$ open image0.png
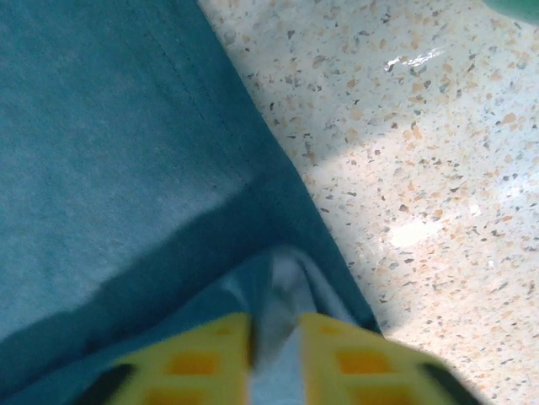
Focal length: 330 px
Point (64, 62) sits 10.7 cm from the camera.
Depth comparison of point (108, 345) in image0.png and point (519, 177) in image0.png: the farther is point (108, 345) in image0.png.
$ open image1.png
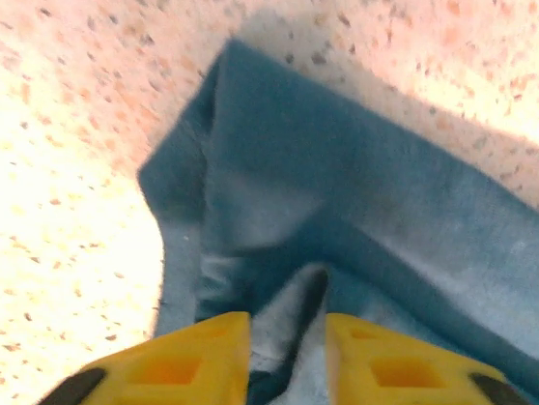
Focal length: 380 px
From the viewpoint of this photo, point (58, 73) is 10.3 cm away.
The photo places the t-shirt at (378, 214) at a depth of 10.5 cm.
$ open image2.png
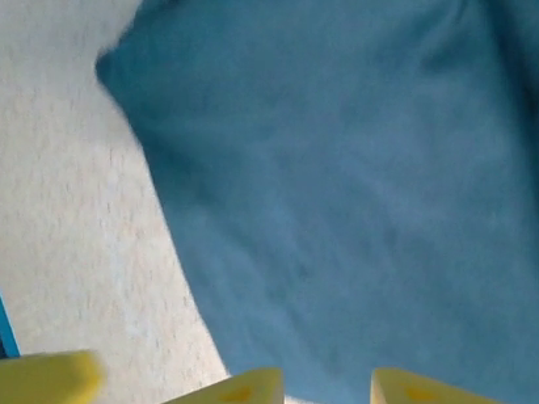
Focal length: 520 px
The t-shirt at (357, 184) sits 21.0 cm from the camera.
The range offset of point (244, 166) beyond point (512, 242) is 8.7 cm.
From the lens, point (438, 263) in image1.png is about 10.9 cm away.
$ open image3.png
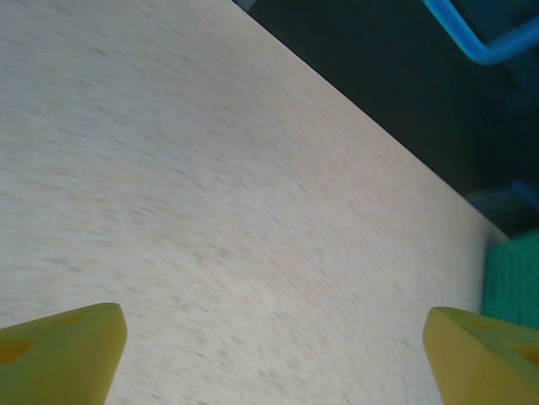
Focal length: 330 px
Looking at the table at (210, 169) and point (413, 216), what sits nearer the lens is the table at (210, 169).
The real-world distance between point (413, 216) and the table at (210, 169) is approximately 32.8 cm.
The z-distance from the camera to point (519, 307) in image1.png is 11.2 cm.
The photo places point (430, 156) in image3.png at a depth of 51.6 cm.
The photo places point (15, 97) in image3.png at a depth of 22.4 cm.
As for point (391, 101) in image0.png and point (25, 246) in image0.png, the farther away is point (25, 246) in image0.png.
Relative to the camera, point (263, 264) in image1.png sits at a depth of 11.3 cm.
